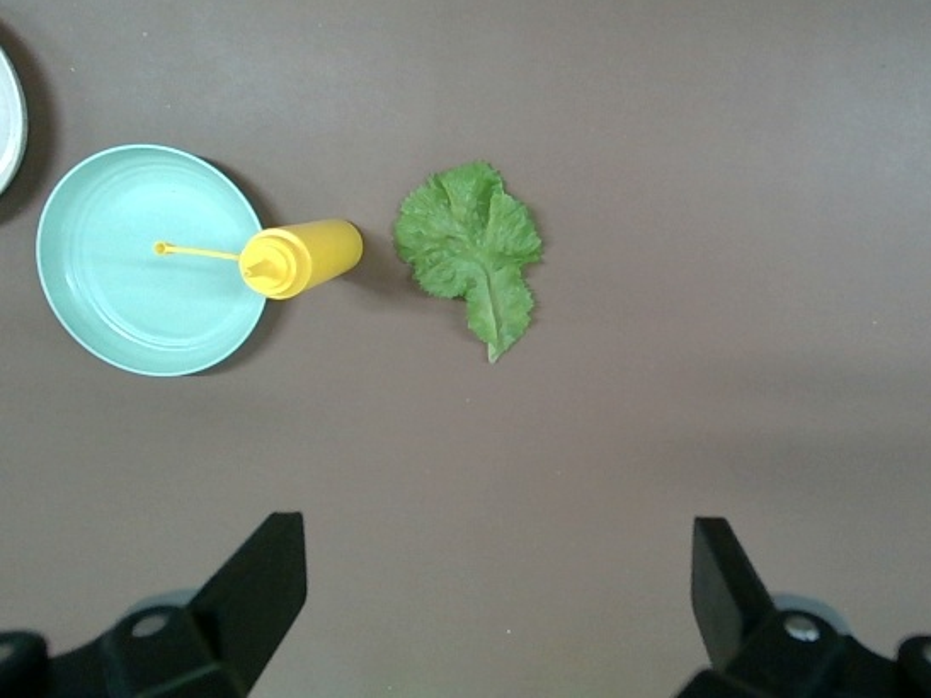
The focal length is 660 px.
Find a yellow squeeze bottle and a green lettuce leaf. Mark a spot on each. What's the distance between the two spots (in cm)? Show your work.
Yellow squeeze bottle: at (302, 257), depth ≈ 43.6 cm
Green lettuce leaf: at (474, 247), depth ≈ 56.2 cm
Difference in the image plane ≈ 10.1 cm
Depth difference = 56.2 - 43.6 = 12.6 cm
Total distance = √(difference in the image plane² + depth difference²) = √(10.1² + 12.6²) = 16.1 cm
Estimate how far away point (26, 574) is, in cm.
62.9
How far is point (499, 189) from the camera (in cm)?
55.8
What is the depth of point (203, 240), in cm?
57.3
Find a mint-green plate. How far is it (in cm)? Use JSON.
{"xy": [145, 280], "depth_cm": 57.9}
